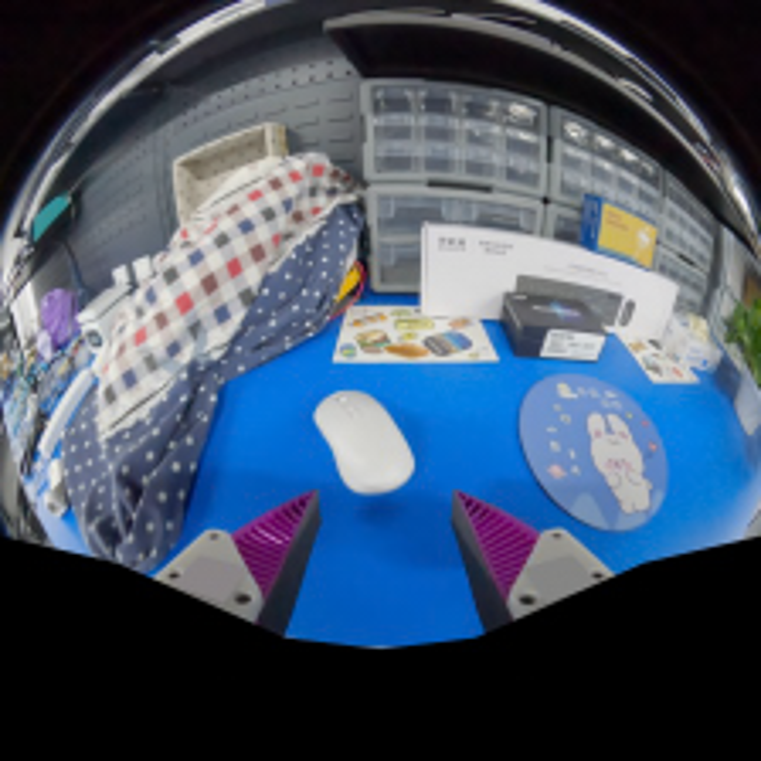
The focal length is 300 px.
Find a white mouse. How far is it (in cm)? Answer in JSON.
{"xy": [372, 456], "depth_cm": 23.7}
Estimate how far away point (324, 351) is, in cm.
38.7
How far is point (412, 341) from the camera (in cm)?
39.6
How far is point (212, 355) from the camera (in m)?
0.31
